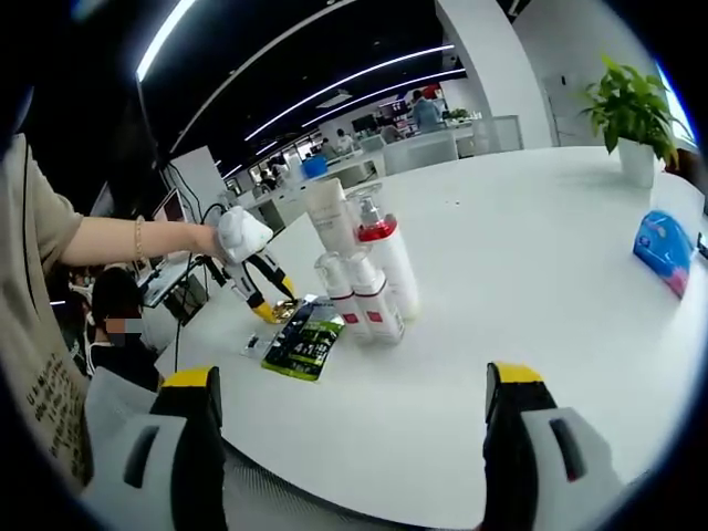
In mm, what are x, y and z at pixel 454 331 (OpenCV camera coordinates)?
(114, 74, 235)

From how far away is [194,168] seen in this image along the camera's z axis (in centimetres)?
343.5

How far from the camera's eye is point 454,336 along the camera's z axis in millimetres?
228

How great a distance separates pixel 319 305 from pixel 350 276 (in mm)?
173

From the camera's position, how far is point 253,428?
210 millimetres

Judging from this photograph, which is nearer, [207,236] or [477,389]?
[477,389]

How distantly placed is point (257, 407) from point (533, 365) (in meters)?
0.315

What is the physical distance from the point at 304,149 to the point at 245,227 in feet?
18.343

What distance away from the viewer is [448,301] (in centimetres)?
27.7

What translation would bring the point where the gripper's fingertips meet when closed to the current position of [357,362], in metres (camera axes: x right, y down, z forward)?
(-0.005, 0.058, 0.127)

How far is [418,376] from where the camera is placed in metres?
0.206

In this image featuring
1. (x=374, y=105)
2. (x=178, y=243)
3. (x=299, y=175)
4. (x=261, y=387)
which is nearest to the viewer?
(x=261, y=387)

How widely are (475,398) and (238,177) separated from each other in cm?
592.4

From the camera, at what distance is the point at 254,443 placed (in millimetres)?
191

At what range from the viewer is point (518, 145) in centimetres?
125.2

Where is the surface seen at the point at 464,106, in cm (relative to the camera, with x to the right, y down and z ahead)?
(248.8, -352.0, 385.6)

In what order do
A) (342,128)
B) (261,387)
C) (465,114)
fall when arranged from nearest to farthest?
1. (261,387)
2. (465,114)
3. (342,128)

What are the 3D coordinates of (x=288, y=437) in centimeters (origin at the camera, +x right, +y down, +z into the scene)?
(-6.8, 18.5, 19.1)

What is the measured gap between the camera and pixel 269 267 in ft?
1.281

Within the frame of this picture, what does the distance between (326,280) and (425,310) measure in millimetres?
135

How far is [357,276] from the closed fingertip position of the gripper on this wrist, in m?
0.100

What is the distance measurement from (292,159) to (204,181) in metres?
2.182

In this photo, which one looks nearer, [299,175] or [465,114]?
[299,175]

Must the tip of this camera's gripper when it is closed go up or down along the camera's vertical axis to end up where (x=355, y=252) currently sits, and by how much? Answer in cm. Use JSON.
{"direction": "up", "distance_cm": 6.7}

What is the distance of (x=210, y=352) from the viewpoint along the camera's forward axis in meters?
0.385

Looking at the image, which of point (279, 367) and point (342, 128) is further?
point (342, 128)

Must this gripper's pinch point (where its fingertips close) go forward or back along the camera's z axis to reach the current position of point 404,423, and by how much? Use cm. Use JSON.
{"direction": "forward", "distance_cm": 4.2}
